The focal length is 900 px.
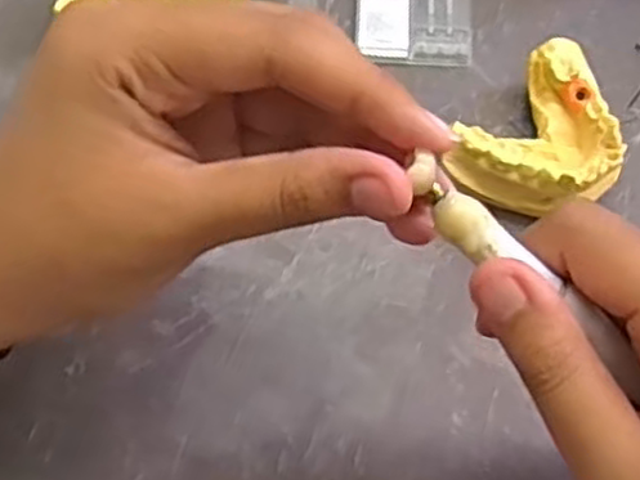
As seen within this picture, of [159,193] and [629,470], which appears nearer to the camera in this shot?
[629,470]

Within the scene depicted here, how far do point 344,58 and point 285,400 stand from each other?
0.128 meters

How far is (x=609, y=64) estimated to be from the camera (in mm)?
332

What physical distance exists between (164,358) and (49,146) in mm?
103

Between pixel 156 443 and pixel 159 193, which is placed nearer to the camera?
pixel 159 193

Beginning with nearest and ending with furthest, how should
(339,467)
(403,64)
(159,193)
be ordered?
(159,193), (339,467), (403,64)

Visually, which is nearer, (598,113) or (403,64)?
(598,113)

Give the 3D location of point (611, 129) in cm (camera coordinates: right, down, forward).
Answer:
(9.7, -3.7, 29.2)

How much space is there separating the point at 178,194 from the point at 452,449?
0.128 meters

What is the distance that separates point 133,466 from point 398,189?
13.6 centimetres

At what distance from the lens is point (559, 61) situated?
30.6cm

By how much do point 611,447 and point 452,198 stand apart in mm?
64

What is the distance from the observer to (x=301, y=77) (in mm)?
193

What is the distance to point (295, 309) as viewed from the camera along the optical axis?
0.978 feet

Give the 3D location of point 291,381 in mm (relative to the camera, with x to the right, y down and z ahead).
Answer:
(-9, 45, 287)

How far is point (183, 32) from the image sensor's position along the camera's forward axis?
0.637 feet

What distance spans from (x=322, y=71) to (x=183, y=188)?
0.040m

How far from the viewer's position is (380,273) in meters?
0.301

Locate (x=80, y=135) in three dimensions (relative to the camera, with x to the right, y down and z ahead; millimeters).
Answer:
(-52, -23, 205)

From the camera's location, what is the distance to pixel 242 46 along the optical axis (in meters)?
0.193

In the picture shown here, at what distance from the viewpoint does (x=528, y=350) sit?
0.192 meters

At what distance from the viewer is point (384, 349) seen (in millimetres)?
290

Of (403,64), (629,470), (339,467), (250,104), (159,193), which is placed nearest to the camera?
(629,470)
